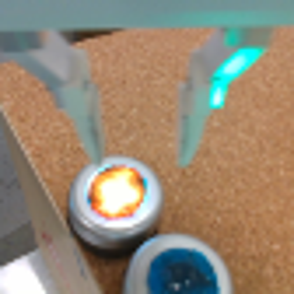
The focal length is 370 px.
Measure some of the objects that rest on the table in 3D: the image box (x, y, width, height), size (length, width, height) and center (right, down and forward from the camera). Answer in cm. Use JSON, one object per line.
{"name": "silver round container", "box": [70, 158, 91, 90], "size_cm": [6.3, 6.1, 4.3], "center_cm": [-2.2, 4.6, 26.8]}

